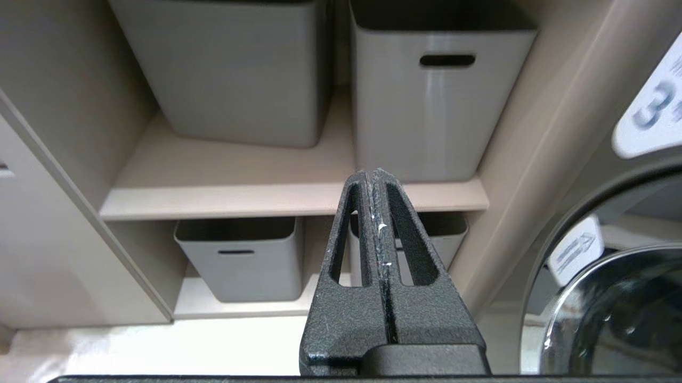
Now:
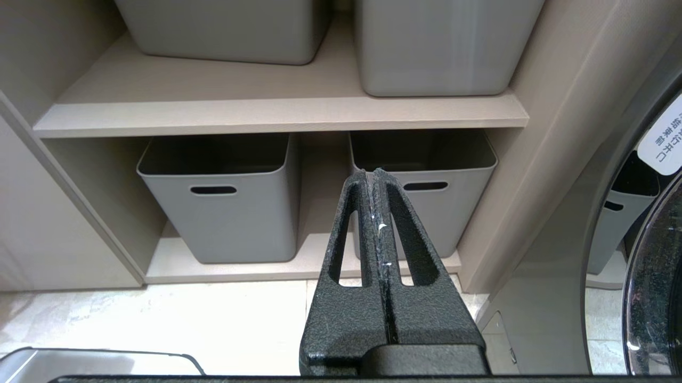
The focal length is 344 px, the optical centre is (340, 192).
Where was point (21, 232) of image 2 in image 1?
[77, 284]
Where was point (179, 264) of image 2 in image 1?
[202, 303]
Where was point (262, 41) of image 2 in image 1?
[276, 132]
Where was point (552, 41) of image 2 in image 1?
[503, 152]
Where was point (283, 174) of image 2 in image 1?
[292, 240]
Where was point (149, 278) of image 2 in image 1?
[176, 315]
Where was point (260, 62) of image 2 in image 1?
[273, 146]
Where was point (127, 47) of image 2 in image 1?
[162, 127]
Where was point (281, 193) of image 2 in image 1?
[290, 253]
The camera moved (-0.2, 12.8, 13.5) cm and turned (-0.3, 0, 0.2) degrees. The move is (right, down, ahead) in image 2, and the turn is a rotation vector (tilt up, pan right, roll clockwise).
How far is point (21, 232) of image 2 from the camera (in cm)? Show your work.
In image 1: (77, 284)
Lens distortion: small
With the camera's turn undone = (77, 284) rotated by (0.3, 0, -0.2) degrees = (78, 283)
Parallax in x = 78 - 21 = 57 px
Pixels from centre = 78 - 340 = -262 px
Depth = (focal length * move right - pixels from centre * move ahead) / parallax = (344 * (-0.2) - (-262) * 13.5) / 57 = (-68.8 - (-3537)) / 57 = 3468.2 / 57 = 60.8 cm
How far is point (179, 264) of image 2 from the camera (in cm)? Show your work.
In image 1: (202, 303)
Lens distortion: small
With the camera's turn undone = (202, 303) rotated by (0.3, 0, -0.2) degrees = (203, 301)
Parallax in y = 301 - 264 = 37 px
Pixels from centre = 301 - 192 = 109 px
Depth = (focal length * move down - pixels from centre * move ahead) / parallax = (344 * 12.8 - 109 * 13.5) / 37 = (4403.2 - 1471.5) / 37 = 2931.7 / 37 = 79.2 cm
